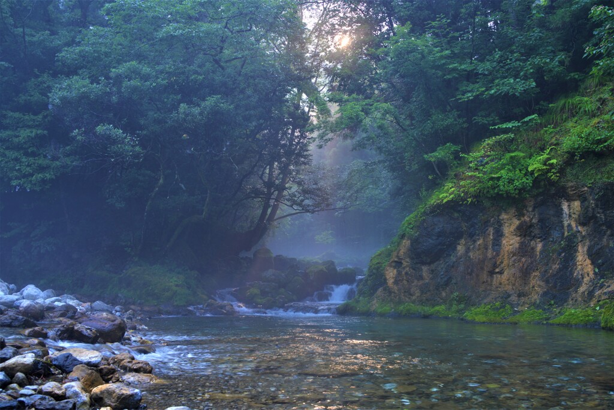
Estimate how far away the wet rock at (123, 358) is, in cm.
729.3
